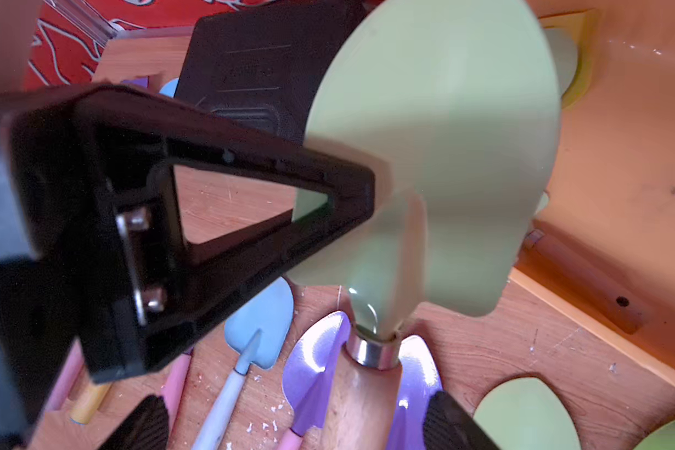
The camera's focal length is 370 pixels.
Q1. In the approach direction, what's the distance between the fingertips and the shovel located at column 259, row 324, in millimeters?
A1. 237 millimeters

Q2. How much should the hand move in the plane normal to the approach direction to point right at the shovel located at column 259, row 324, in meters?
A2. 0.043 meters left, then 0.197 meters down

